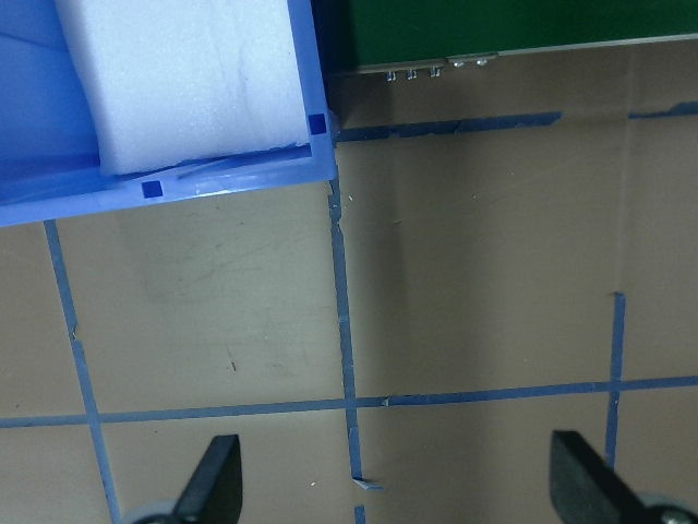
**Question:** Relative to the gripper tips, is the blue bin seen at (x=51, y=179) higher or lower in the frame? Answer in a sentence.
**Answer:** The blue bin seen at (x=51, y=179) is higher in the frame.

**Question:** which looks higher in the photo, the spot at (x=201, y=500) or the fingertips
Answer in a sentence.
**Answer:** In the photo, the fingertips appear higher than the spot at (x=201, y=500).

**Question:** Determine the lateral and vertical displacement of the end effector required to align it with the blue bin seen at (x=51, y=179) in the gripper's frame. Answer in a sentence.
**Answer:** The alignment correction needed for the blue bin seen at (x=51, y=179) in gripper coordinates is 21.1 centimetres left and 9.3 centimetres up.

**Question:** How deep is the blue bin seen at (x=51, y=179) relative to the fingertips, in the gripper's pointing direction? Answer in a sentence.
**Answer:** The blue bin seen at (x=51, y=179) lies ahead of the gripper tips, along the gripper axis, by 18.1 centimetres.

